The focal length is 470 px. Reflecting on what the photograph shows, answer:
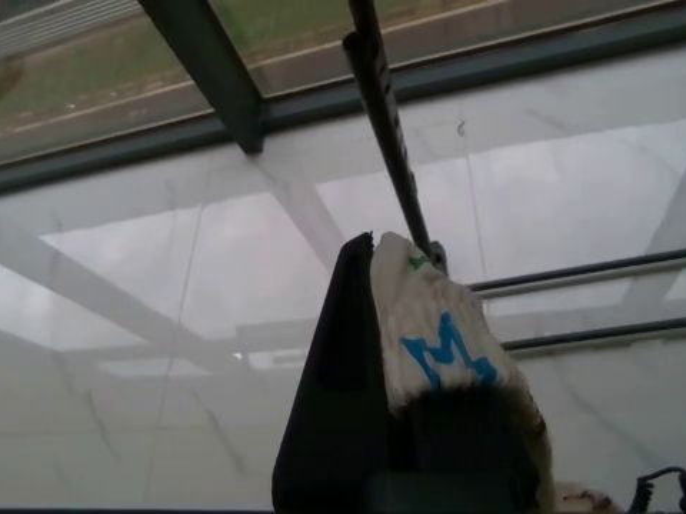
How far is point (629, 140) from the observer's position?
111.2cm

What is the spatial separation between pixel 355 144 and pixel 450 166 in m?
0.282

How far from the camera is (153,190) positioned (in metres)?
1.452

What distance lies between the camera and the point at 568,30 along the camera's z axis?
1226mm

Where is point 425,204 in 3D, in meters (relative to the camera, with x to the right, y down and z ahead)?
(0.204, -0.133, 1.178)

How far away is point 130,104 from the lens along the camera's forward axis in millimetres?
1428

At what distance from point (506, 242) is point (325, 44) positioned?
2.376ft

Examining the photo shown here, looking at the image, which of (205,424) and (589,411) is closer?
(589,411)

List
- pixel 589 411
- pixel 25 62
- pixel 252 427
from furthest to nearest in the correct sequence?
pixel 25 62 → pixel 252 427 → pixel 589 411

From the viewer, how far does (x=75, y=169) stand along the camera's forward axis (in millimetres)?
1551

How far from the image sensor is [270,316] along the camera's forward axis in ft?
3.800

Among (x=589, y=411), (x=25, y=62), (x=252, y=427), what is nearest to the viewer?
(x=589, y=411)

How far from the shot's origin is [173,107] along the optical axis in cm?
143.5

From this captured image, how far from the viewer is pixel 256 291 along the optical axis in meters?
1.198

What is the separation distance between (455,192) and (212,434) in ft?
2.712

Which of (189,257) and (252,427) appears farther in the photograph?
(189,257)

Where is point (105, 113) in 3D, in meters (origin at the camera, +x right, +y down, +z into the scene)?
(-0.758, -0.458, 1.454)

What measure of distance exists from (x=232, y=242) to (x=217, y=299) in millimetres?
168

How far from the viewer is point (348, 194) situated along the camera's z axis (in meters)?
1.257

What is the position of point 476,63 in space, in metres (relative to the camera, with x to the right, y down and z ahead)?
(0.360, -0.527, 1.265)

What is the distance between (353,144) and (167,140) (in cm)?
60.1

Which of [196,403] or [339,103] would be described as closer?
[196,403]

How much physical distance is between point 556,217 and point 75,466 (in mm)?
1304
